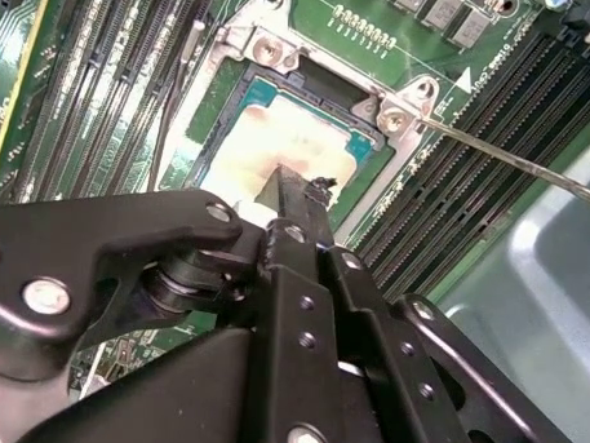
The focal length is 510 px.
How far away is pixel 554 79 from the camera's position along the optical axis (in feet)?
0.548

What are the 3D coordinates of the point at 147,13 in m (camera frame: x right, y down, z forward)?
(-0.043, -0.060, 0.146)

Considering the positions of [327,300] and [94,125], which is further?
[94,125]

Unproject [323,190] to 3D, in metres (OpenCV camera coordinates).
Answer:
(0.009, -0.010, 0.164)

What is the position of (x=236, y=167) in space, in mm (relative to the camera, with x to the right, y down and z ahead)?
(-19, -18, 167)

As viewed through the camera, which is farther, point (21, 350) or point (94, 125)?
point (94, 125)

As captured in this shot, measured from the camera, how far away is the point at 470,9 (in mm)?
151

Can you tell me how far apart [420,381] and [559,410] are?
0.299 ft

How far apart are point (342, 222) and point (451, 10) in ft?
0.255

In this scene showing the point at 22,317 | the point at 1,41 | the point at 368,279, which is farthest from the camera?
the point at 1,41

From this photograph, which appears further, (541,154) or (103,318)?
(541,154)

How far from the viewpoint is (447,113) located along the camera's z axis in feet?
0.565

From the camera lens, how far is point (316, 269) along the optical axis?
11.4cm

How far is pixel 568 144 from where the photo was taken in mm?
180

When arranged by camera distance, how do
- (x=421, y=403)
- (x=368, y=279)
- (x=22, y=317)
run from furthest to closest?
(x=368, y=279)
(x=421, y=403)
(x=22, y=317)

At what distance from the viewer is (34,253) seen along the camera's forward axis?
2.77 inches

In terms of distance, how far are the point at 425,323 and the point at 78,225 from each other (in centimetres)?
7.7

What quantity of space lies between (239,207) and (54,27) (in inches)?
2.70

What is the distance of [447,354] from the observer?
0.361 feet

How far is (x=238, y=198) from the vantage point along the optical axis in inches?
6.83

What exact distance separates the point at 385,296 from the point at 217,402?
149 millimetres

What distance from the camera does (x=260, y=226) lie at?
13.5 cm

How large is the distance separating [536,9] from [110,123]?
13.5 centimetres
